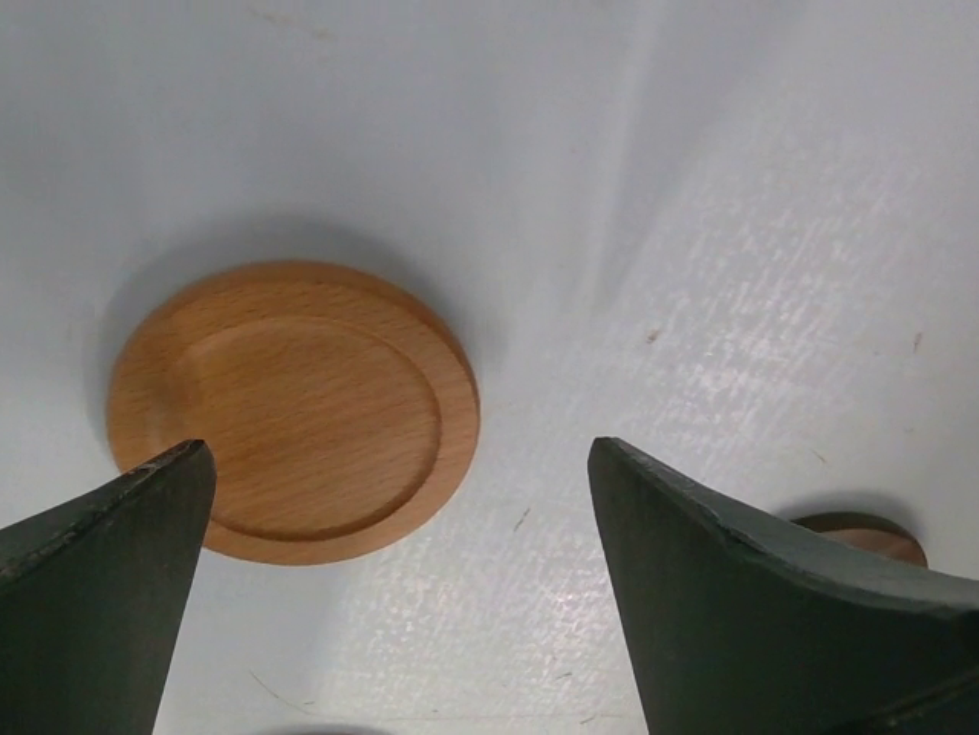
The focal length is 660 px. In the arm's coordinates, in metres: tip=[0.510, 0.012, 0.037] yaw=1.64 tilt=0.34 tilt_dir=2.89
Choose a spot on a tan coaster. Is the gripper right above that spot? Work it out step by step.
Tan coaster: pixel (294, 363)
Where the gripper would land: (392, 414)
Offset right in the image ≈ -0.022 m
Offset up in the image ≈ 0.017 m
Image right, in the arm's axes = (cos(yaw), sin(yaw)) = (cos(1.64), sin(1.64)) = (-0.069, 0.998)
Image up, in the arm's axes = (-sin(yaw), cos(yaw)) = (-0.998, -0.069)
Move = offset right × image right + offset up × image up = -0.022 × (-0.069, 0.998) + 0.017 × (-0.998, -0.069) = (-0.015, -0.023) m
Target = tip + move = (0.510, 0.012) + (-0.015, -0.023) = (0.495, -0.011) m
Length of the move = √((-0.015)² + (-0.023)²) = 0.027 m
Lined up (within 0.02 m)? 0.027 ≥ 0.02, so no
